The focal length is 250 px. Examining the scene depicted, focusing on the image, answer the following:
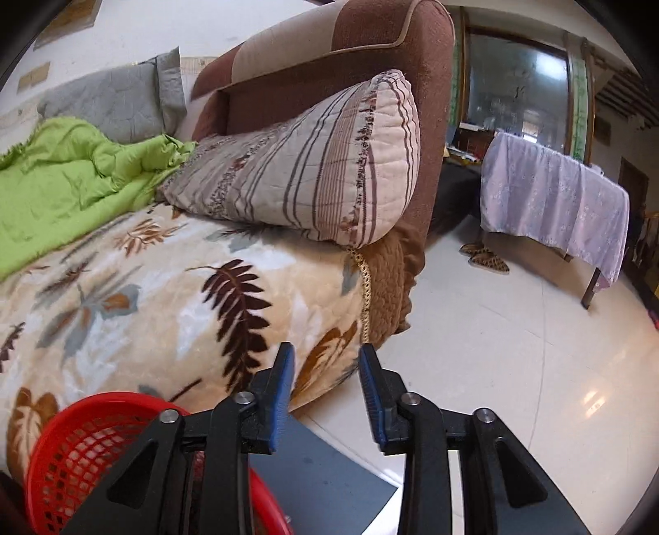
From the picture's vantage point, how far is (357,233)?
0.282 m

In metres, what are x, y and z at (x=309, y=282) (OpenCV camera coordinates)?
(-0.017, -0.001, 0.283)

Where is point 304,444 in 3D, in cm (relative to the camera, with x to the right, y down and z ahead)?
(-2.5, 19.9, 26.7)

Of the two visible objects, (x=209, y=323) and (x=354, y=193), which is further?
(x=354, y=193)

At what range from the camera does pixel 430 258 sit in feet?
4.122

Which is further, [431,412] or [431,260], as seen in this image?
[431,260]

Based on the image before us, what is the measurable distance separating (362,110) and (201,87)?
34.32 inches

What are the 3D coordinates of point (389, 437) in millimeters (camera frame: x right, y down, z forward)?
(19, 46, 64)

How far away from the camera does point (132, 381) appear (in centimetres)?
15.2

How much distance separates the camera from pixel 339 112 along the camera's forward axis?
0.298 m

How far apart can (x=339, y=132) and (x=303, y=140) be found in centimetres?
6.3

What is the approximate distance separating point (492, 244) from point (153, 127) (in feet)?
6.689

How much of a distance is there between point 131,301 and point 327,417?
506 mm

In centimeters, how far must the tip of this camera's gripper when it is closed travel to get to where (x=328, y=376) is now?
24.6

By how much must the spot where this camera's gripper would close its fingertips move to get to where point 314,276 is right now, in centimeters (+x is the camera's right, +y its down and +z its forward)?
(-1.4, -4.4, 16.0)

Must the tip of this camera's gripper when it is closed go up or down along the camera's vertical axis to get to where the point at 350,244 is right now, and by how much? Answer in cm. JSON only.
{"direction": "up", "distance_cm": 8.3}

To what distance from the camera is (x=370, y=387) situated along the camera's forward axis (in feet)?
0.288

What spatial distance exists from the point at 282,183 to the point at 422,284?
0.902 meters

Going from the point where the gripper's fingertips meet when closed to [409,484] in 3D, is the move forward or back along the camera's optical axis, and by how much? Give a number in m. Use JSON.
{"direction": "back", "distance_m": 0.084}

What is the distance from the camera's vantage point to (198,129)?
2.235 ft

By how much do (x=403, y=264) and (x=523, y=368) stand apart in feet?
2.373

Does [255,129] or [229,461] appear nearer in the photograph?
[229,461]

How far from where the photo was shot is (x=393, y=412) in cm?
7.3

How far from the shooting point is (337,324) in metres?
0.311

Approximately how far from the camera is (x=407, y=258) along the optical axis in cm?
39.3

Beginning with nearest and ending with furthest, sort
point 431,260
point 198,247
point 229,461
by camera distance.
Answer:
1. point 229,461
2. point 198,247
3. point 431,260

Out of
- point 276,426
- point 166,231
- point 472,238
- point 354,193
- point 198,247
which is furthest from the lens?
point 472,238
